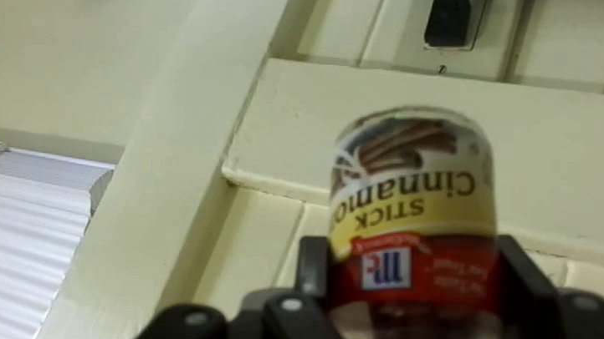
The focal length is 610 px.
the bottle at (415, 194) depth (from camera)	14.8 centimetres
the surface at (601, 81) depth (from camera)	39.7 centimetres
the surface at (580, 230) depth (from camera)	34.9 centimetres
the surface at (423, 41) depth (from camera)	45.0 centimetres
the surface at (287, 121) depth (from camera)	44.2 centimetres
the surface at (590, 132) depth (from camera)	37.2 centimetres
